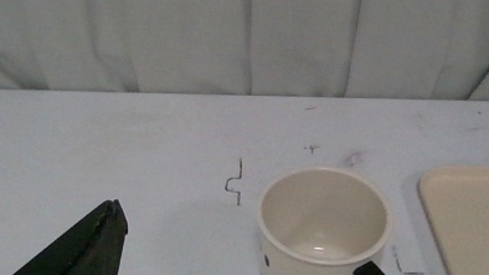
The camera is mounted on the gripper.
Prompt: The mug located at <325, 220> — how much sideways and how much up or down to line up, in mm? A rough figure will do. Return JSON. Use signs: + is left and down.
Response: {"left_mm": -35, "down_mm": 216}

Prompt: How far back from the lens is the mug located at <325, 220>, in mm? A rough figure will do. Return JSON.
Response: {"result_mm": 402}

